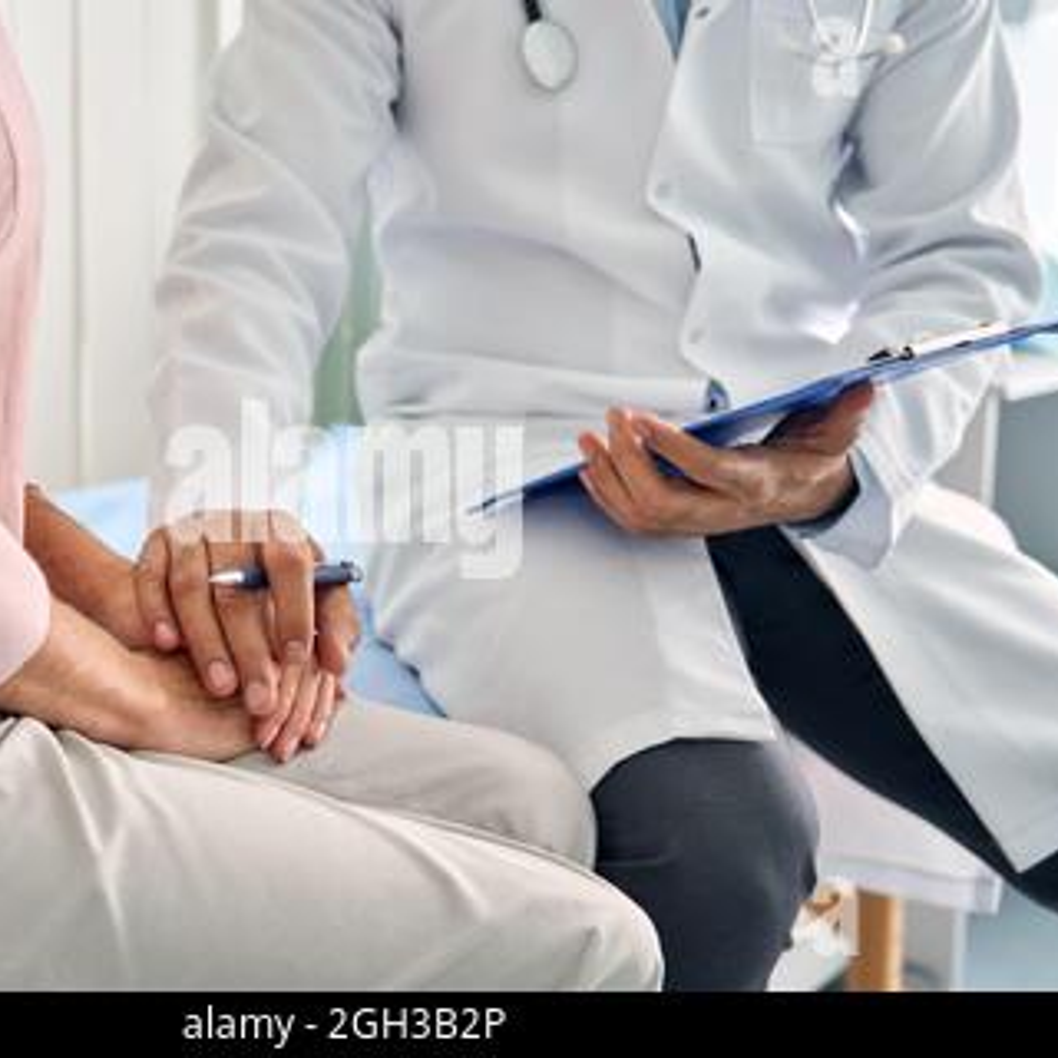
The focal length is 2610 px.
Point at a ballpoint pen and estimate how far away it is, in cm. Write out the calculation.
Pixel: (266, 583)
Opposite edges: (209, 580), (362, 573)
Span in the image = √((362 - 209)² + (580 - 573)²) = 153 px
Actual span ≈ 7.5 cm
Depth = focal length × actual span / span in the image = 2610 × 7.5 / 153 = 127.9 cm
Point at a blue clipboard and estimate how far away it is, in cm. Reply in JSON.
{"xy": [818, 395], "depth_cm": 123.9}
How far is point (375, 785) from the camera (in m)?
1.201
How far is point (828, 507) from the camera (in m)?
1.415
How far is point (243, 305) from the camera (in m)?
1.399
